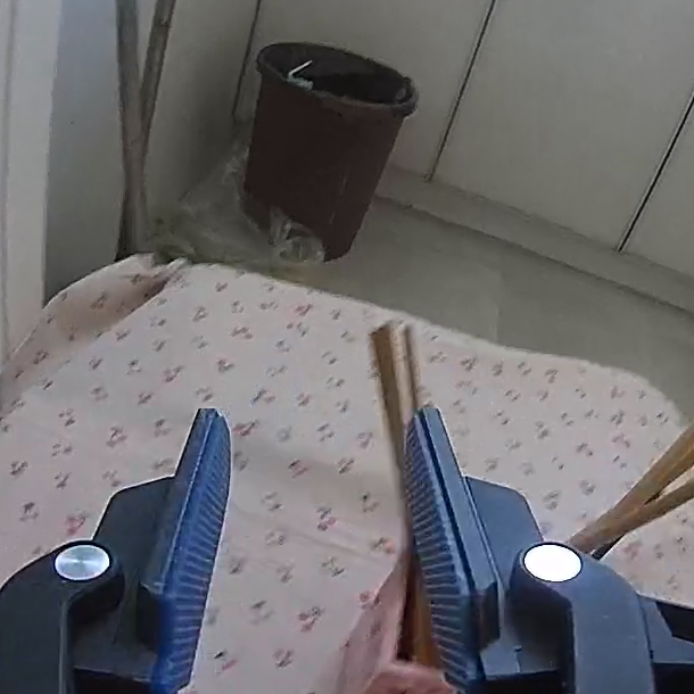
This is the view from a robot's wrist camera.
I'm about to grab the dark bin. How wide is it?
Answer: ~8.5 inches
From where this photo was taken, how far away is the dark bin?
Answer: ~39.1 inches
